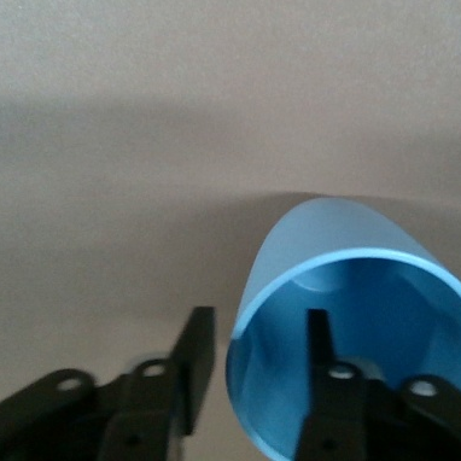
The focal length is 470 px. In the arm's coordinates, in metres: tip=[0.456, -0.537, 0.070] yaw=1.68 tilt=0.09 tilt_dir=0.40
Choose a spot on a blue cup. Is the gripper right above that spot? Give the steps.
Blue cup: at (334, 256)
Going straight down, the gripper lands at: (259, 353)
Offset right in the image ≈ 0.024 m
Offset up in the image ≈ 0.045 m
Image right, in the arm's axes = (cos(yaw), sin(yaw)) = (cos(1.68), sin(1.68)) = (-0.109, 0.994)
Image up, in the arm's axes = (-sin(yaw), cos(yaw)) = (-0.994, -0.109)
Move = offset right × image right + offset up × image up = 0.024 × (-0.109, 0.994) + 0.045 × (-0.994, -0.109) = (-0.047, 0.019) m
New position = tip + move = (0.456, -0.537) + (-0.047, 0.019) = (0.409, -0.518) m
Distance to move = √((-0.047)² + 0.019²) = 0.051 m
Lined up (within 0.02 m)? 0.051 ≥ 0.02, so no
